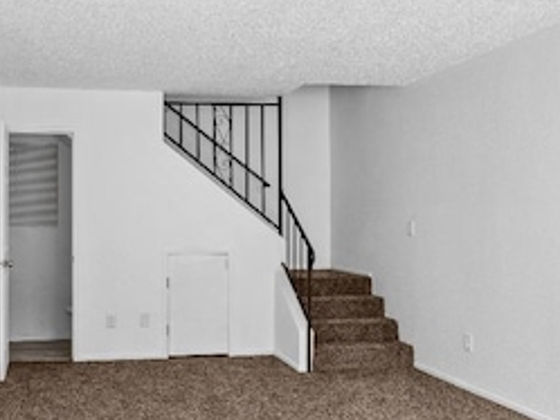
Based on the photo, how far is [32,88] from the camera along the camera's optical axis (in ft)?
19.6

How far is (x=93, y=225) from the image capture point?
6133 mm

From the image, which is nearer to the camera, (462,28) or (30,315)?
(462,28)

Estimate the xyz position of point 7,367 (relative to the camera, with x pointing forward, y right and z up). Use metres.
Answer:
(5.56, -2.29, -1.33)

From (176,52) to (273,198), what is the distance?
3077 mm

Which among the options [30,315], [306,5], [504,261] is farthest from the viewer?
[30,315]

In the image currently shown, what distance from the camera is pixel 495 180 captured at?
517cm

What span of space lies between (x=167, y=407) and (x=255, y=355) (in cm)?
195

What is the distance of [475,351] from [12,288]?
4415mm

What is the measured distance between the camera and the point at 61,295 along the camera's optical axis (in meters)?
7.05

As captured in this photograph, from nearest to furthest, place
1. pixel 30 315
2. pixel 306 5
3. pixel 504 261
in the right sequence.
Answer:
pixel 306 5, pixel 504 261, pixel 30 315

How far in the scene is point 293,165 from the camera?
778 centimetres

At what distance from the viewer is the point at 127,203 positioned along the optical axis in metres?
6.23

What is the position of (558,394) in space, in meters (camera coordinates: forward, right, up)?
(4.61, 1.64, -1.12)

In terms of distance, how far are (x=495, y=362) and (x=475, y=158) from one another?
1451 mm

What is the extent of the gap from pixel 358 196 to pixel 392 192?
0.63m

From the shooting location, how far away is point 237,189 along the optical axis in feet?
25.1

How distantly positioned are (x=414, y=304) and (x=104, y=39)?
346cm

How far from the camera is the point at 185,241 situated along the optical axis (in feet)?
21.0

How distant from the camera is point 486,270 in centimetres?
529

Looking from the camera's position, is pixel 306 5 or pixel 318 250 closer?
pixel 306 5

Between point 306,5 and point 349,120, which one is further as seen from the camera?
point 349,120

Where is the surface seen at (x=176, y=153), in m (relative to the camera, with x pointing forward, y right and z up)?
(6.37, -0.97, 0.52)
